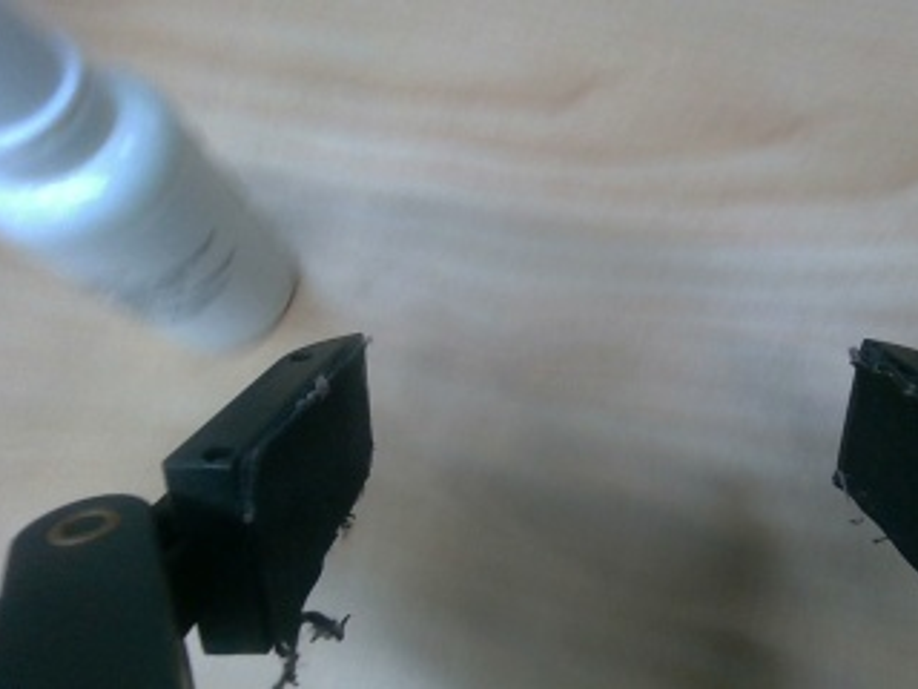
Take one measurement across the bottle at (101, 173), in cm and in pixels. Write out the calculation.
True size ≈ 2.9 cm
Edge pixels: (48, 262), (151, 90)
Size in pixels = √((151 - 48)² + (262 - 90)²) = 200 px
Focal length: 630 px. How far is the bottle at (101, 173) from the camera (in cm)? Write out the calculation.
Distance from the camera = focal length × true size / size in pixels = 630 × 2.9 / 200 = 9.1 cm
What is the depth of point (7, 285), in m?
0.138
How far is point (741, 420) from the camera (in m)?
0.127
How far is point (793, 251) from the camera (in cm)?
14.0
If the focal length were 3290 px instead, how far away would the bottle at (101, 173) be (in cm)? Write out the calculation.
Distance from the camera = focal length × true size / size in pixels = 3290 × 2.9 / 200 = 47.7 cm
